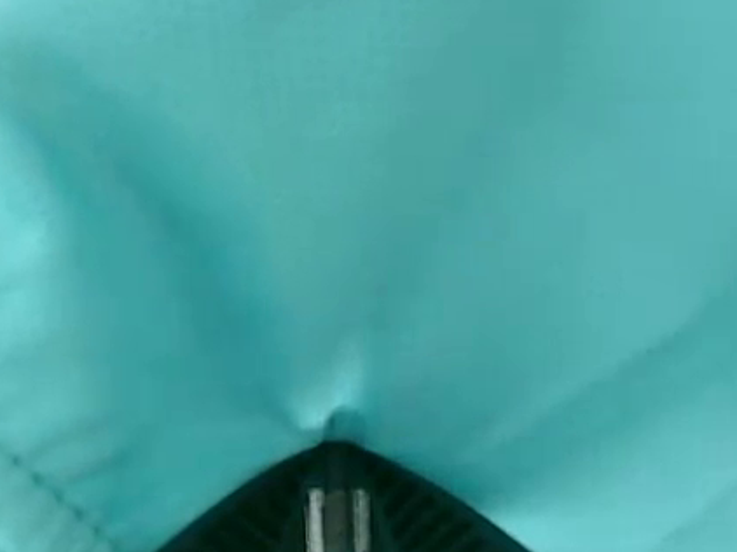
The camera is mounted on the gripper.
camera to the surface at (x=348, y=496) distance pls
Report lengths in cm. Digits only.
11
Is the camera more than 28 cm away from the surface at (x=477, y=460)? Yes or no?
No.
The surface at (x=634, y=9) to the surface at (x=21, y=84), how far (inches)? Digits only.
3
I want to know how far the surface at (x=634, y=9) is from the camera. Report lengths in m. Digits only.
0.10
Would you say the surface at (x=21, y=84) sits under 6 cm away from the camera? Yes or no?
No.
